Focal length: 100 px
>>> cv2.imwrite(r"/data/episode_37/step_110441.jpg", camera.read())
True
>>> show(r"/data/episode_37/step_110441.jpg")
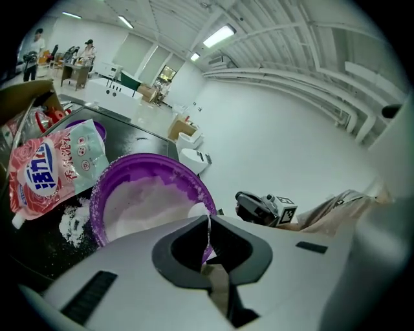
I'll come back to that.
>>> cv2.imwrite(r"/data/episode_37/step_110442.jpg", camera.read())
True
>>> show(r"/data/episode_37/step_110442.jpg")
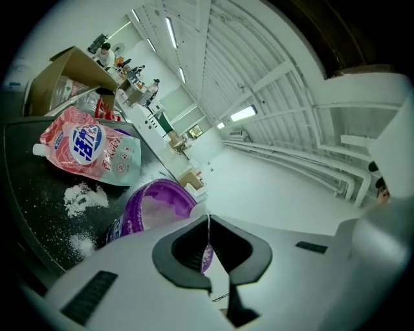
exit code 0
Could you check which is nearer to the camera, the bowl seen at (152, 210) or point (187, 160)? The bowl seen at (152, 210).
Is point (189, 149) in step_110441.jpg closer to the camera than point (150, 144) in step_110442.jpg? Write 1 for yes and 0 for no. 1
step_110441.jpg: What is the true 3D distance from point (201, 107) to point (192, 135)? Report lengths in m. 1.59 metres.
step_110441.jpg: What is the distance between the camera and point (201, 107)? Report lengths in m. 3.42 metres.
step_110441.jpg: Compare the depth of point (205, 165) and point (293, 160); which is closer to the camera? Point (293, 160).
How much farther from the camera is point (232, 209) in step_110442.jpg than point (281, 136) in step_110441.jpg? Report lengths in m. 0.64 metres.
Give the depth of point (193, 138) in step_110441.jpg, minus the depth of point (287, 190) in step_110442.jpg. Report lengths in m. 1.29 metres.
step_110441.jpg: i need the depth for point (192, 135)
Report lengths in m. 2.71 metres.
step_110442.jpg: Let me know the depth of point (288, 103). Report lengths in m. 1.13 metres.
